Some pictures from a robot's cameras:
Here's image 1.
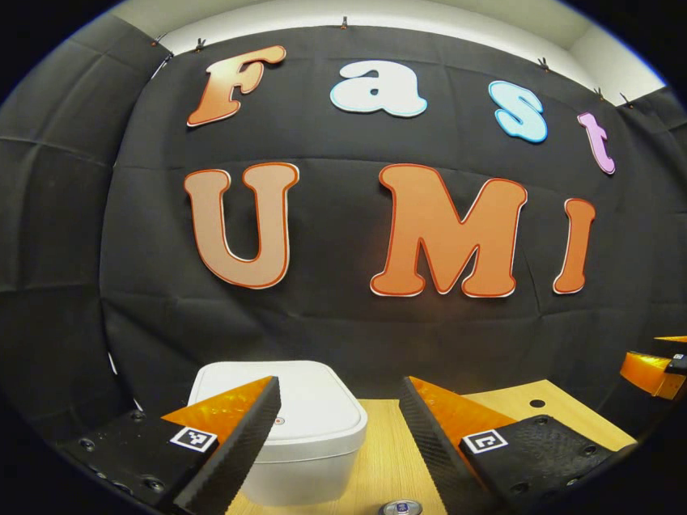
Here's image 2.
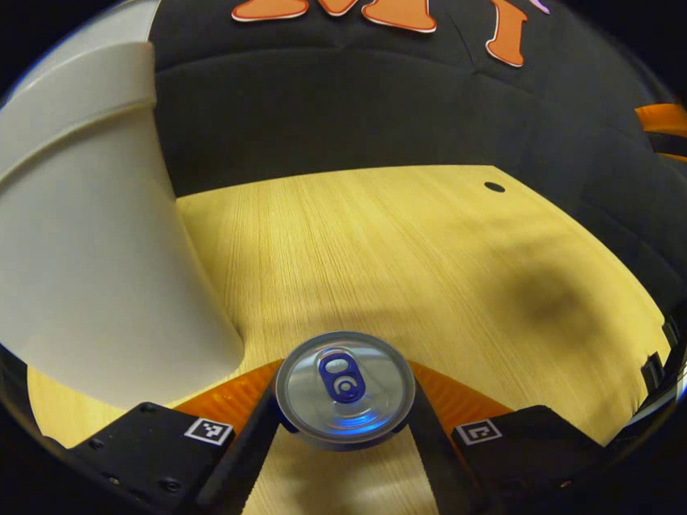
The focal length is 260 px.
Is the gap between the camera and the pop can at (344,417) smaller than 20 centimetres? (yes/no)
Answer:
yes
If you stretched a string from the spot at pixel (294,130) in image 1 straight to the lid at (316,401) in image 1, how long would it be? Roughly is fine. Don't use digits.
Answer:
sixty-one centimetres
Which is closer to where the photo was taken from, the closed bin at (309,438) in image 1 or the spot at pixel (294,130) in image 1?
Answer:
the closed bin at (309,438) in image 1
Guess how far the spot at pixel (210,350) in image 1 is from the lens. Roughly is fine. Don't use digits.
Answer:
sixty-four centimetres
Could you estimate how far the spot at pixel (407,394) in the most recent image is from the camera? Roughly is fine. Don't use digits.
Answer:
ten centimetres
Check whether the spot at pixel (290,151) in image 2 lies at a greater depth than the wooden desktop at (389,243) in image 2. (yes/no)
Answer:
yes
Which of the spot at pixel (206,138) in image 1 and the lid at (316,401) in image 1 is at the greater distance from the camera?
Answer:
the spot at pixel (206,138) in image 1
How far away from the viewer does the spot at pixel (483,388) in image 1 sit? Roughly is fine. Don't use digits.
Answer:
sixty-four centimetres
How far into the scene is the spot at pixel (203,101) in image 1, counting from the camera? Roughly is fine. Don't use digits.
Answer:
fifty-three centimetres
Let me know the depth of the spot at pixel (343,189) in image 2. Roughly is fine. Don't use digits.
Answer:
fifty-one centimetres
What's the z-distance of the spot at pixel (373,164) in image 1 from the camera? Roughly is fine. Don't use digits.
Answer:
fifty-three centimetres
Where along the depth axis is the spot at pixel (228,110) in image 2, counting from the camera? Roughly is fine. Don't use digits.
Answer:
thirty-six centimetres
